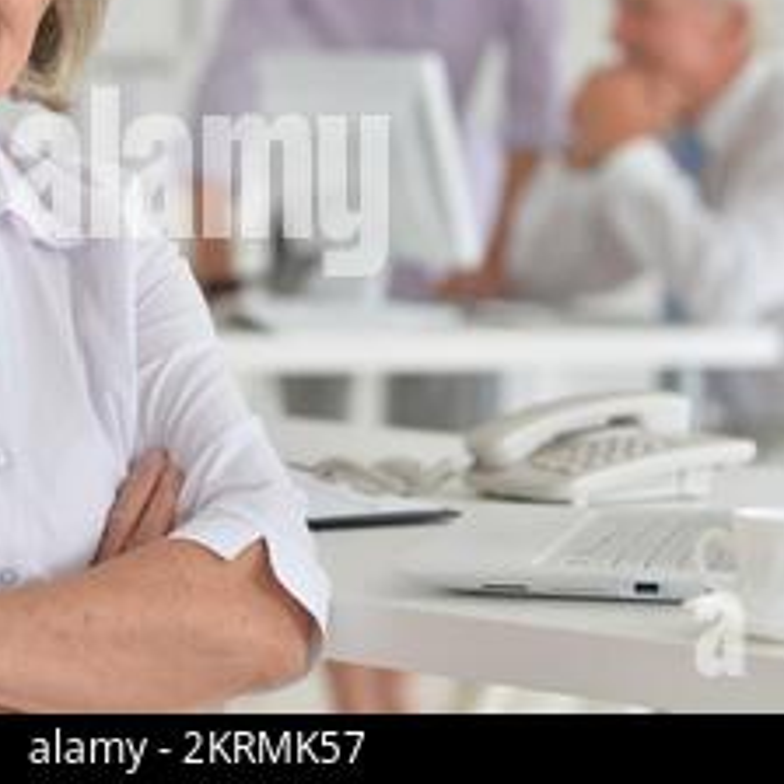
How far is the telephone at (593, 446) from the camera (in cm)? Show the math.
Opposite edges: (466, 481), (752, 441)
True size across the line of sight ≈ 16.5 cm
Apparent size = √((752 − 466)² + (481 − 441)²) = 289 px
Focal length ≈ 5400 px
Depth = focal length × true size / apparent size = 5400 × 16.5 / 289 = 308.3 cm
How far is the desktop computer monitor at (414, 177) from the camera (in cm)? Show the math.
Opposite edges: (260, 110), (454, 111)
True size across the line of sight ≈ 17.6 cm
Apparent size = √((454 − 260)² + (111 − 110)²) = 194 px
Depth = focal length × true size / apparent size = 5400 × 17.6 / 194 = 489.9 cm
